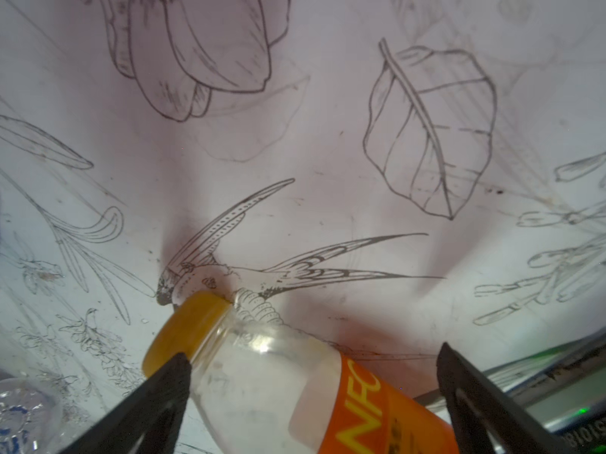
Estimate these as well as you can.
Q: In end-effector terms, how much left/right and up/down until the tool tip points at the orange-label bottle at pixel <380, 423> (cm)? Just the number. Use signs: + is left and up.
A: (-2.4, -1.8)
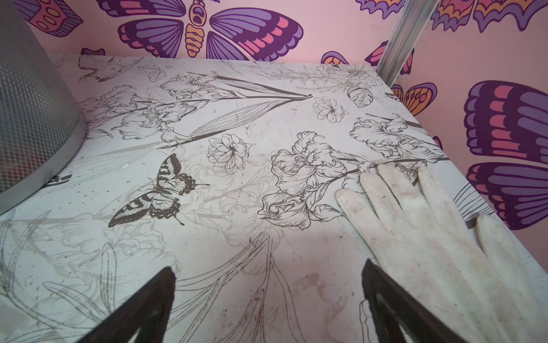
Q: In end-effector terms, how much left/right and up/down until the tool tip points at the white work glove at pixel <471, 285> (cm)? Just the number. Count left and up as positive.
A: (-16.8, -6.6)
